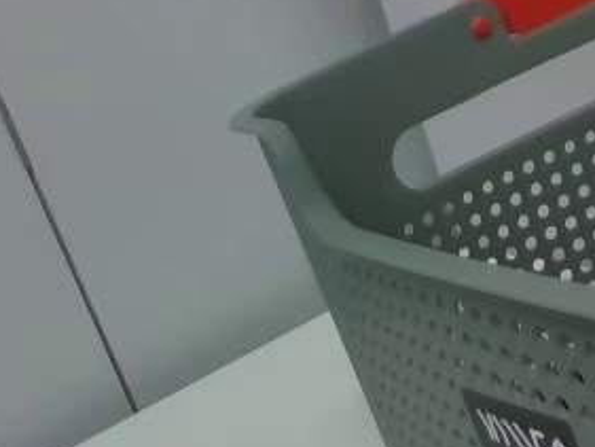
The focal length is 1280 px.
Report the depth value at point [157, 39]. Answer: 84.8 centimetres
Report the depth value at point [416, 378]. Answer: 43.3 centimetres
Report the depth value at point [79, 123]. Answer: 83.3 centimetres
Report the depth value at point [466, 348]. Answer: 37.7 centimetres
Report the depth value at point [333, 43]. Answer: 89.4 centimetres
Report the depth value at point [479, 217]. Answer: 56.8 centimetres
